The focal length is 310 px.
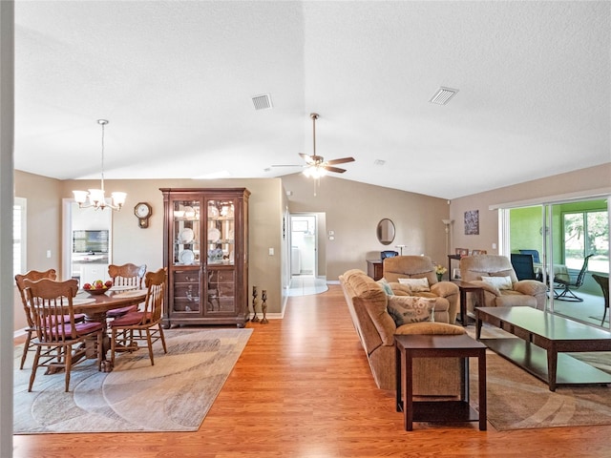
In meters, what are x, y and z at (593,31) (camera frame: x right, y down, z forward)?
(1.99, -1.37, 2.13)

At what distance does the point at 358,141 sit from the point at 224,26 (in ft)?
10.6

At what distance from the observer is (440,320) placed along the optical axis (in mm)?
4043

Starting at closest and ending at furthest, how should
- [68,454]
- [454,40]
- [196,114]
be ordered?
1. [68,454]
2. [454,40]
3. [196,114]

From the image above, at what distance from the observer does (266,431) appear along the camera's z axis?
2.17m

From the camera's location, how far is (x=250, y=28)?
2283mm

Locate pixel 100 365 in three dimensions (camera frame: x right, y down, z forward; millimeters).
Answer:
(-2113, 1414, 3178)

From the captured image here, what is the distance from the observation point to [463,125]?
3.86 m

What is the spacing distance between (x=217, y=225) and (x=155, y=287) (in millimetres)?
1568

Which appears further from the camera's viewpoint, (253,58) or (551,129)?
(551,129)

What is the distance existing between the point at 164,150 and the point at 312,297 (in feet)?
13.8

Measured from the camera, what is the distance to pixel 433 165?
5.80 m

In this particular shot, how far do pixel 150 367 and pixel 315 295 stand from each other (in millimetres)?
4239

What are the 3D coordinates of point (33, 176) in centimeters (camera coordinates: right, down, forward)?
(-410, -80, 465)

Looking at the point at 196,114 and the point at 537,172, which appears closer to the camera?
the point at 196,114

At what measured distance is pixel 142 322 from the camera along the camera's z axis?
3.32m

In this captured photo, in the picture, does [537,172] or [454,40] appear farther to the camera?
[537,172]

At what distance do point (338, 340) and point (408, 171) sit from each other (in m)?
4.09

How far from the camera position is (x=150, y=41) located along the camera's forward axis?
2.25 metres

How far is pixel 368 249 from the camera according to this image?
8.64 metres

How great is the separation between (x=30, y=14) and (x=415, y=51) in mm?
2670

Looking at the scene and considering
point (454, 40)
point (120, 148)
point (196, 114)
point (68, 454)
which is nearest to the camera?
point (68, 454)

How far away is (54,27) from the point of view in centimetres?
201
